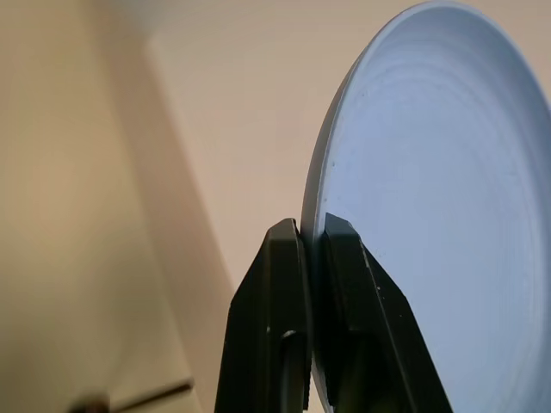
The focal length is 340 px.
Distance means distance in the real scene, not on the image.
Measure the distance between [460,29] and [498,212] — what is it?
9.4 cm

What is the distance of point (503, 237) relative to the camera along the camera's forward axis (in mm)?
176

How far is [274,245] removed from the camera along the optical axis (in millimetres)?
76

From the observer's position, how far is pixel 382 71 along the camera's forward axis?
0.127 meters

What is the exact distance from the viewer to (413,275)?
135mm

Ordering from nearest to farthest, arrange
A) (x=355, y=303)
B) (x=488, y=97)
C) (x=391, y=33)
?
(x=355, y=303)
(x=391, y=33)
(x=488, y=97)

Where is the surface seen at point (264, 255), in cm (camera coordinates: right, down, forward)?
(-0.1, 1.1, 7.5)

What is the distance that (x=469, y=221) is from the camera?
0.162m

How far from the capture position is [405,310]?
0.216 feet

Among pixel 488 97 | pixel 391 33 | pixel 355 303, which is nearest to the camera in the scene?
pixel 355 303

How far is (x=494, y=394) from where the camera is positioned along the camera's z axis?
15.0 cm

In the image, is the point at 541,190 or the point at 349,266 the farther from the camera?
the point at 541,190

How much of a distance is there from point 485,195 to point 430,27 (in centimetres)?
8.8

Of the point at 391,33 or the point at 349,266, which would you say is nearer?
the point at 349,266

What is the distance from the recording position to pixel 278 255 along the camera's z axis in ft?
0.240

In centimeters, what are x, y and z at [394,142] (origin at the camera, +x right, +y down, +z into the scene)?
(4.9, -2.5, 13.5)

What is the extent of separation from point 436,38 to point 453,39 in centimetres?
1.1

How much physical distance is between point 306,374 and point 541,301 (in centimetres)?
18.8

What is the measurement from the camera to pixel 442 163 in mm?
152

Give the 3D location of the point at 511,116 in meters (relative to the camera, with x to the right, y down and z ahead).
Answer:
(0.127, -0.047, 0.177)

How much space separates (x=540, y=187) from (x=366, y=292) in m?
0.184

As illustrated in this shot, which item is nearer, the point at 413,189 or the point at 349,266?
the point at 349,266

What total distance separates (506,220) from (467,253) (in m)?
0.041
